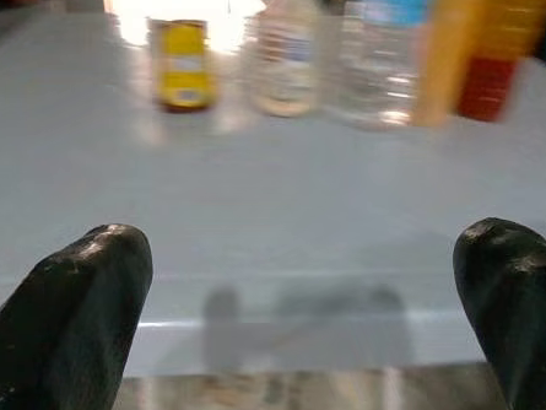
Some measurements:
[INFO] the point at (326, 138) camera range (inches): 16.7
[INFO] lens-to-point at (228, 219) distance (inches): 12.4
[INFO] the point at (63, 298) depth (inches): 2.7
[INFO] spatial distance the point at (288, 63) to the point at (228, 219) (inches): 7.3
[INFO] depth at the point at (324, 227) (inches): 12.3
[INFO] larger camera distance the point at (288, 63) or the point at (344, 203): point at (288, 63)
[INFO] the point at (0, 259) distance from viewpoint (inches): 10.8
